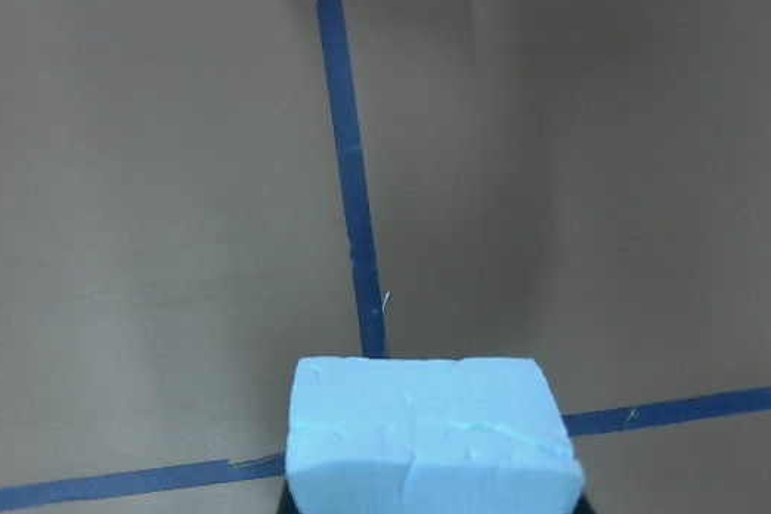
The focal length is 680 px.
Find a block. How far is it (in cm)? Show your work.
Pixel: (436, 473)
Endpoints: (288, 483), (581, 483)
Size in the image = 581 − 288 = 293 px
True size ≈ 5.6 cm
Distance from the camera = focal length × true size / size in the image = 680 × 5.6 / 293 = 13.0 cm
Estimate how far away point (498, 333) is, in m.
0.274
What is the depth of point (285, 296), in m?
0.269
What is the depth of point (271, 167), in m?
0.262
